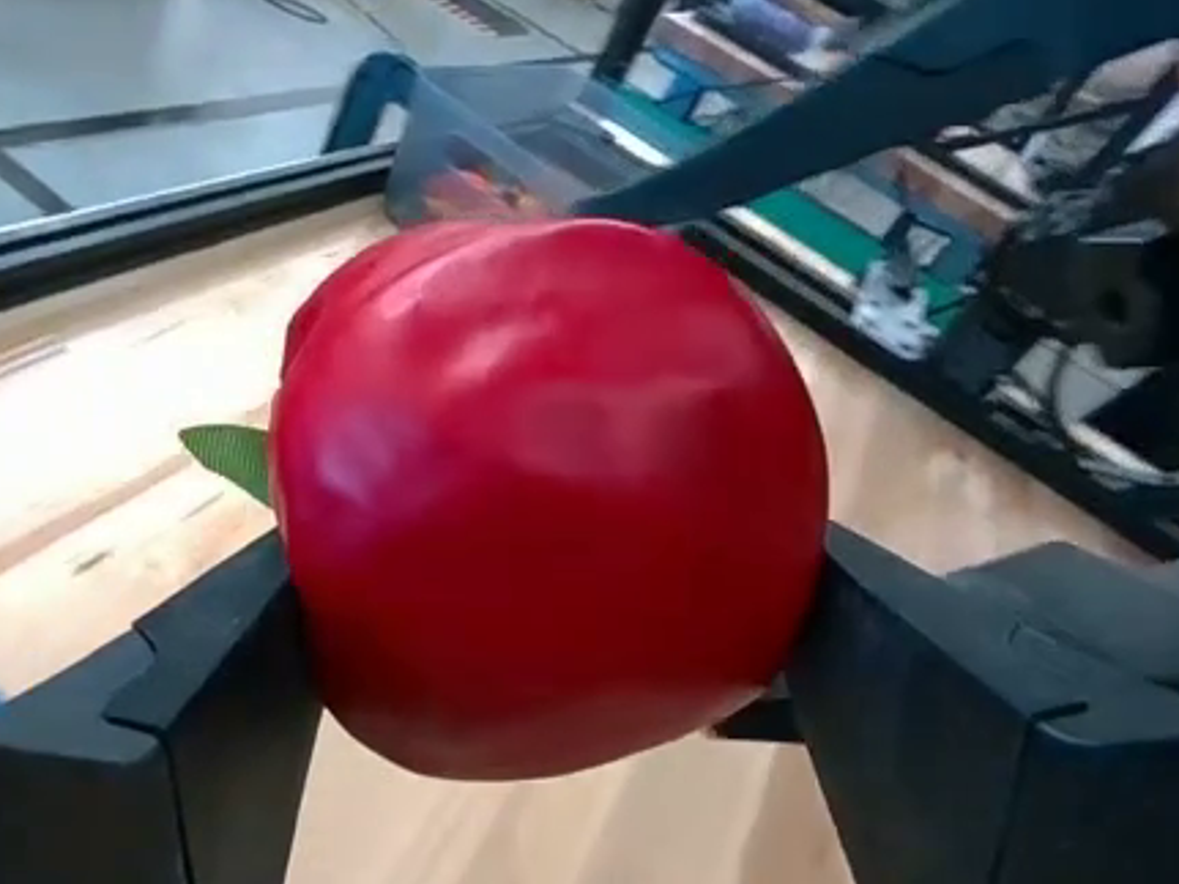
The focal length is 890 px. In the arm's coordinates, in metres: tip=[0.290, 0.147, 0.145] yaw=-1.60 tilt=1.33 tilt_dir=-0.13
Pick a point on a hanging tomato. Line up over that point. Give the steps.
Hanging tomato: at (545, 499)
Spot straight below the gripper: (552, 561)
Gap right in the picture ≈ -0.013 m
Gap up in the picture ≈ -0.019 m, after correcting for the viewing angle (in raw pixels, the point is above the landing spot)
Picture right, in the arm's axes = (cos(yaw), sin(yaw)) = (cos(-1.60), sin(-1.60)) = (-0.029, -1.000)
Picture up, in the arm's axes = (-sin(yaw), cos(yaw)) = (1.000, -0.029)
Move = gap right × picture right + gap up × picture up = -0.013 × (-0.029, -1.000) + (-0.019) × (1.000, -0.029) = (-0.019, 0.014) m
Goal = tip + move = (0.290, 0.147) + (-0.019, 0.014) = (0.271, 0.161) m
Length of the move = √((-0.019)² + 0.014²) = 0.024 m
Already lined up (within 0.02 m)? 0.024 ≥ 0.02, so no
